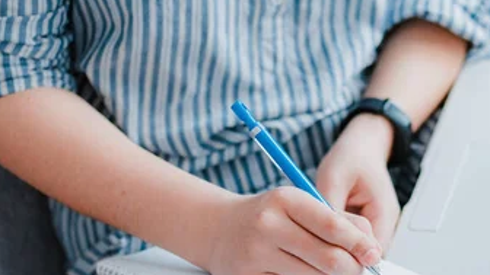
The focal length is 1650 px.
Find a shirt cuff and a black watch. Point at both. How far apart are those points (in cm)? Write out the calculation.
Shirt cuff: at (457, 10), depth ≈ 120.6 cm
Black watch: at (395, 122), depth ≈ 116.2 cm
Gap across the image ≈ 9.5 cm
Depth gap = 120.6 - 116.2 = 4.4 cm
Total distance = sqrt(gap across the image^2 + depth gap^2) = sqrt(9.5^2 + 4.4^2) = 10.5 cm
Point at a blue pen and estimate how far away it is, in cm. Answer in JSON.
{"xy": [283, 162], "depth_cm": 100.0}
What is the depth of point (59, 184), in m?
1.081
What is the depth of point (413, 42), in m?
1.218
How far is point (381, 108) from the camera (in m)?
1.160
